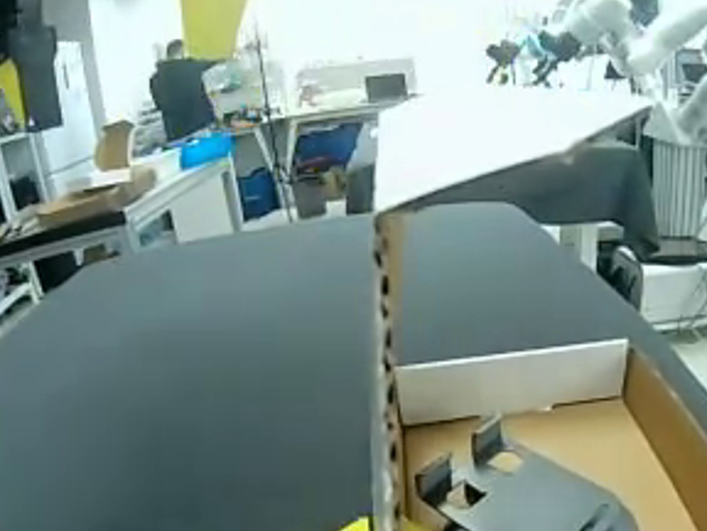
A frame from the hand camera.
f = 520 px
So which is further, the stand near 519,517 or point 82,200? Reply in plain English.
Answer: That's point 82,200.
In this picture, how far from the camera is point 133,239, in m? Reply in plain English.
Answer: The camera is 1.34 m from point 133,239.
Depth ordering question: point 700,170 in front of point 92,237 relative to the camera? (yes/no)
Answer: no
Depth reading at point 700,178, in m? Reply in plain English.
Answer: Around 1.60 m.
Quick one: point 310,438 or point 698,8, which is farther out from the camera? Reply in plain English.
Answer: Farther: point 698,8
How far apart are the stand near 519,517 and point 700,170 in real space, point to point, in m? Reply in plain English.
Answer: Close to 1.92 m.
